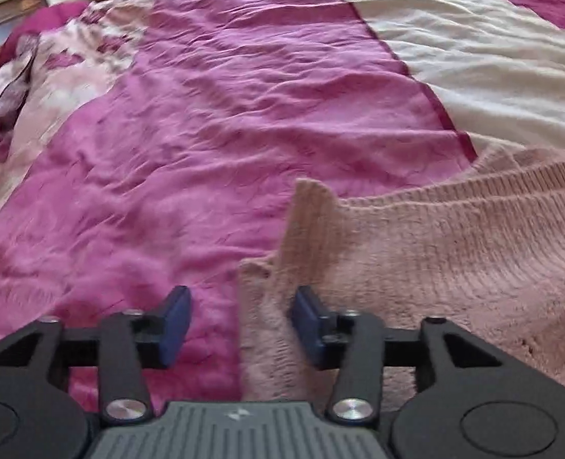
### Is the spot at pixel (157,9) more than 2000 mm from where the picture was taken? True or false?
false

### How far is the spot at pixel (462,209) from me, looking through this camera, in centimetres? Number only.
19.6

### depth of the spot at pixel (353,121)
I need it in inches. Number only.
12.1

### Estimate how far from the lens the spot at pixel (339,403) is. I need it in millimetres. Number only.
66

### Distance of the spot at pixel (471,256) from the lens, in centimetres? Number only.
17.6

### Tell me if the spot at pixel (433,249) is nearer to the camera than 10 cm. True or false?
false

